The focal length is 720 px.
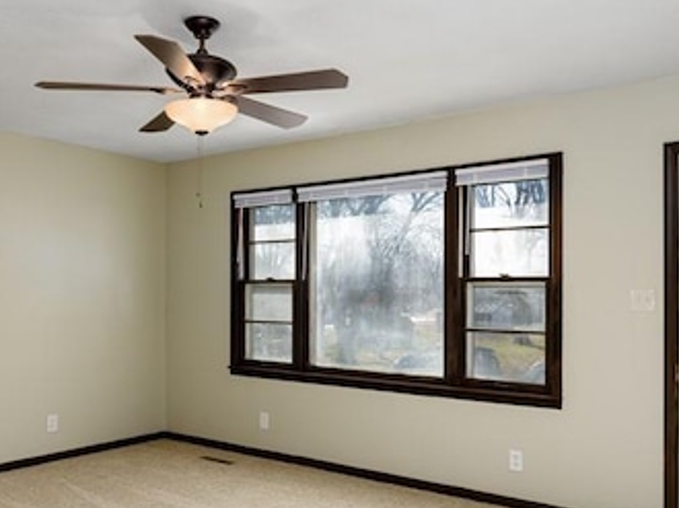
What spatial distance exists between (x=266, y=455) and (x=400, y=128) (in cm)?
272

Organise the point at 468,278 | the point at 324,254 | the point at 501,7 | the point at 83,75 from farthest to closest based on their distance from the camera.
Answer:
the point at 324,254, the point at 468,278, the point at 83,75, the point at 501,7

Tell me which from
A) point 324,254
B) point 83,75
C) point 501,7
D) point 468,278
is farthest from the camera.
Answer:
point 324,254

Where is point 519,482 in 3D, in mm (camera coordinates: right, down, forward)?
(1106, 1408, 4364)

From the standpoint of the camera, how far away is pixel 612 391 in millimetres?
4071

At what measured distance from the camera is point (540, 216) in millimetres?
4473

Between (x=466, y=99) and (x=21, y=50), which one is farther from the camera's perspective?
(x=466, y=99)

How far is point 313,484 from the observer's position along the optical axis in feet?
16.0

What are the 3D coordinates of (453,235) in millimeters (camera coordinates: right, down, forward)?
(753, -117, 4768)

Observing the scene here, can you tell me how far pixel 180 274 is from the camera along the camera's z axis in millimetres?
6338

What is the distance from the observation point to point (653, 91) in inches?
159

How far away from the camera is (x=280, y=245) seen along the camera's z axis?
5.77 meters

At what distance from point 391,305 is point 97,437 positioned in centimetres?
272

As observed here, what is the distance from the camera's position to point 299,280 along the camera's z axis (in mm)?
5578

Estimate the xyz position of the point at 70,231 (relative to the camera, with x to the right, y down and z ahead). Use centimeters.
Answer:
(-214, -18, 569)

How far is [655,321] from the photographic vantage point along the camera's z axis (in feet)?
13.0

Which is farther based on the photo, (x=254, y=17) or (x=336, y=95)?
(x=336, y=95)

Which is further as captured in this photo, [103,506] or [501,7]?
[103,506]

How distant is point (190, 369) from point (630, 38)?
14.3 feet

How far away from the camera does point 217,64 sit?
118 inches

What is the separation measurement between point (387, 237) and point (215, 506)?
2181mm

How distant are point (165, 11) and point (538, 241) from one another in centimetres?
260

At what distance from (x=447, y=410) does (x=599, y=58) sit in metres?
2.33
